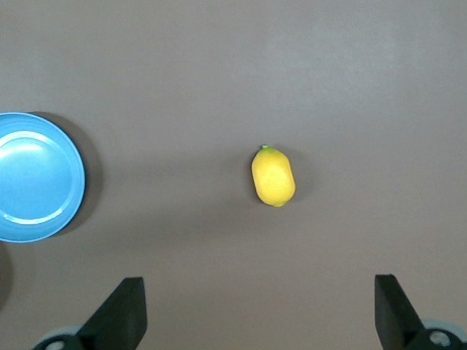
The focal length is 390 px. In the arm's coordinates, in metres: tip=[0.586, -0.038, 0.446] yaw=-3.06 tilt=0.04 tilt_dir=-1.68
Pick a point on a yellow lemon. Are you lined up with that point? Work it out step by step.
Yellow lemon: at (273, 176)
Where the gripper would land: (274, 160)
Offset right in the image ~ -0.002 m
Offset up in the image ~ -0.021 m
Image right, in the arm's axes = (cos(yaw), sin(yaw)) = (cos(-3.06), sin(-3.06)) = (-0.997, -0.082)
Image up, in the arm's axes = (-sin(yaw), cos(yaw)) = (0.082, -0.997)
Move = offset right * image right + offset up * image up = -0.002 * (-0.997, -0.082) + (-0.021) * (0.082, -0.997) = (0.000, 0.021) m
Goal = tip + move = (0.586, -0.038) + (0.000, 0.021) = (0.586, -0.017) m
Length of the move = sqrt(0.000**2 + 0.021**2) = 0.021 m
Lined up (within 0.02 m)? 0.021 >= 0.02, so no
